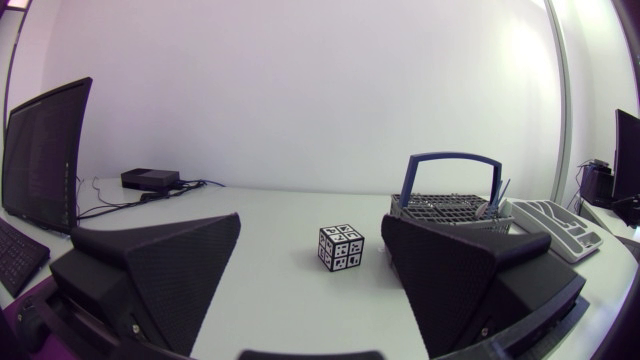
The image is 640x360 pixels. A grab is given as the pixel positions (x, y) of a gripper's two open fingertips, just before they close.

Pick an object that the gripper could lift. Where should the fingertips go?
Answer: [[315, 244], [364, 250]]

